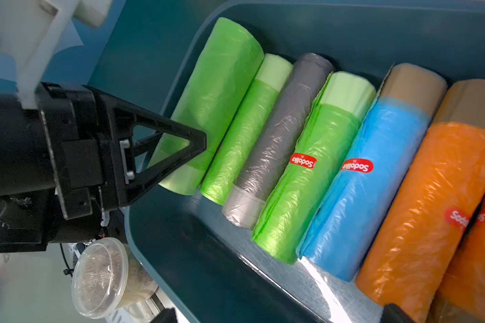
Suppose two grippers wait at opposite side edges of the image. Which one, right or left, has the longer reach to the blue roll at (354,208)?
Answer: left
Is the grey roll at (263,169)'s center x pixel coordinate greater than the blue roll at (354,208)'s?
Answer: no
